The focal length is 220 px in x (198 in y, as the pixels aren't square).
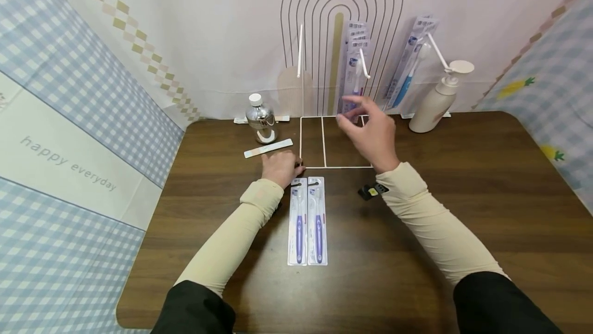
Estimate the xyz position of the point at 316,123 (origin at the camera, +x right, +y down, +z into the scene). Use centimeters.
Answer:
(6.6, -15.0, 68.2)

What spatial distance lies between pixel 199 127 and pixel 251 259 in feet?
1.618

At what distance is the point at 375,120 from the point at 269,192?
0.246 meters

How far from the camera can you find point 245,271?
0.464m

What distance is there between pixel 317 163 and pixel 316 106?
0.203 metres

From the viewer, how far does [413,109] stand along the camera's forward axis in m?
0.667

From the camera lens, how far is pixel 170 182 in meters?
0.610

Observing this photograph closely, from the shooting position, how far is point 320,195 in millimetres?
547

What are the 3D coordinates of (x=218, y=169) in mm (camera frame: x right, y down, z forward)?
(-212, 8, 616)

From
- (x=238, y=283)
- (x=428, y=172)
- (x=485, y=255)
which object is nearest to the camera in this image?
(x=485, y=255)

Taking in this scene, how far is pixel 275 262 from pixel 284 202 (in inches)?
5.83

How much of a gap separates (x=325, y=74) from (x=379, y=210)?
400mm

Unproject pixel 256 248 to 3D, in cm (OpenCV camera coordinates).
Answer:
(-8.5, 19.8, 49.0)

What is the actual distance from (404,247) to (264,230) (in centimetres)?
31.0

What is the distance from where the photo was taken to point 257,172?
1.981ft

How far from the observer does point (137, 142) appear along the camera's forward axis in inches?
19.88

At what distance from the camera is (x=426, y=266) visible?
452mm

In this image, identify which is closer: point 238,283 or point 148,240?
point 238,283

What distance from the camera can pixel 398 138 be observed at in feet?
2.129

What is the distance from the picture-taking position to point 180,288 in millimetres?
314

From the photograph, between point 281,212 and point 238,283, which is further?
point 281,212

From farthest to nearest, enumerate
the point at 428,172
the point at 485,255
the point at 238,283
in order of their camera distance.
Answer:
the point at 428,172 → the point at 238,283 → the point at 485,255

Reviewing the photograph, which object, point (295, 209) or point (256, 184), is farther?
point (295, 209)
